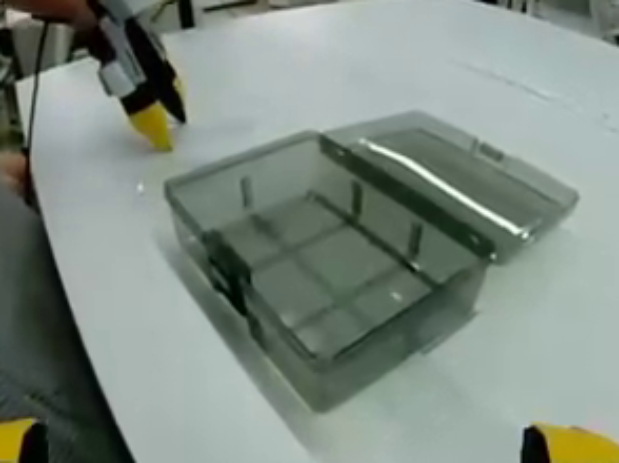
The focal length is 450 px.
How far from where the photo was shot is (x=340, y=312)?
240mm

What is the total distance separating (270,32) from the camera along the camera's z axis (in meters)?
0.750

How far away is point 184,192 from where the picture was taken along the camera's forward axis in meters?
0.268

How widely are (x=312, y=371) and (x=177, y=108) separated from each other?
0.340 meters

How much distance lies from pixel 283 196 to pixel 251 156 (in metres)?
0.045

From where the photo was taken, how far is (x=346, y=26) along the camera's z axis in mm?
782

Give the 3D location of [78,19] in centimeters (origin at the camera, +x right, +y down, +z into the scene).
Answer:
(-18.6, -17.4, 29.9)

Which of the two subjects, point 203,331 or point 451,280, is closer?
point 451,280

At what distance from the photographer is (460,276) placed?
19.5 cm

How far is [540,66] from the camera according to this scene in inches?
24.50

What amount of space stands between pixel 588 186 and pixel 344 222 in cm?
23.3

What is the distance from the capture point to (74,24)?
0.303 m

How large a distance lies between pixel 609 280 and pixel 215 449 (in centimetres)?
26.3

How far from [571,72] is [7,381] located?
0.802 metres

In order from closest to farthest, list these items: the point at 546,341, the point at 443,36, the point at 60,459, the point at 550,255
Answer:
the point at 60,459 < the point at 546,341 < the point at 550,255 < the point at 443,36

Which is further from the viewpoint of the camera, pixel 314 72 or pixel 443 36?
pixel 443 36

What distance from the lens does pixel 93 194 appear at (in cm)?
34.2

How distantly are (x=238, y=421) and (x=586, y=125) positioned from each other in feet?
1.612

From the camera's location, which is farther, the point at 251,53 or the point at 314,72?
the point at 251,53

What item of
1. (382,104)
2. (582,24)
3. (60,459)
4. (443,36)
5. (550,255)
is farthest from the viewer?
(582,24)

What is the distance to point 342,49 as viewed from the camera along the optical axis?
649 millimetres

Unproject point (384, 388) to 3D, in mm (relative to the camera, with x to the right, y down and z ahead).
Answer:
(36, 75, 203)

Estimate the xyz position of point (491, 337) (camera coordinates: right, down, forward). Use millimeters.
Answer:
(100, 57, 224)
